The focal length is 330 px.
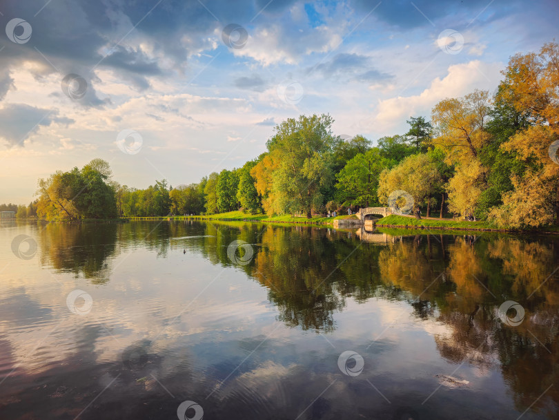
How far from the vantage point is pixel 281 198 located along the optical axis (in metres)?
70.9

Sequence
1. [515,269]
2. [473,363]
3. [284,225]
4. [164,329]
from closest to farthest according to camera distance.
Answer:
[473,363] < [164,329] < [515,269] < [284,225]

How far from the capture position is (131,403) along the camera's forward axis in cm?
712

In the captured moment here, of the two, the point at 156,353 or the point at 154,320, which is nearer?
the point at 156,353

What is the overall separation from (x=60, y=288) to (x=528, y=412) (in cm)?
1963

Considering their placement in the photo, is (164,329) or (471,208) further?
(471,208)

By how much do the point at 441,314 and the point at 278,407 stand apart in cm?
867

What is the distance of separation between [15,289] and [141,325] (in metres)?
10.3

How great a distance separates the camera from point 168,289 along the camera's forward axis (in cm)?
1734

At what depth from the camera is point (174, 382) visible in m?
7.98

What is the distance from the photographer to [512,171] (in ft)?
140

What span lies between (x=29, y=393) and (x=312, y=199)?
220ft

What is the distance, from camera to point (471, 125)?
51781mm

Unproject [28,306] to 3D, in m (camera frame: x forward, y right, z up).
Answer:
(14.21, -10.81, -4.15)

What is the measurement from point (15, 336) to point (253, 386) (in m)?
8.62

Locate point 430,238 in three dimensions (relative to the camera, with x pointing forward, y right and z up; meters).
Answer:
(41.62, 19.11, -3.61)

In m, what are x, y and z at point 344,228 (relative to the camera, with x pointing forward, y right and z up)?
(62.78, 12.28, -3.61)

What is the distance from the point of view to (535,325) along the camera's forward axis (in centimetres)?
1155

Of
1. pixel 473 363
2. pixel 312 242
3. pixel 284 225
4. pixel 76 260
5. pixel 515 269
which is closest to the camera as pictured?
pixel 473 363

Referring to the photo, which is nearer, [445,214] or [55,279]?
[55,279]

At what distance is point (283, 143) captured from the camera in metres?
78.4

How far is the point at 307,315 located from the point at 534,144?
41534mm

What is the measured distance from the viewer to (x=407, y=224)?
2466 inches
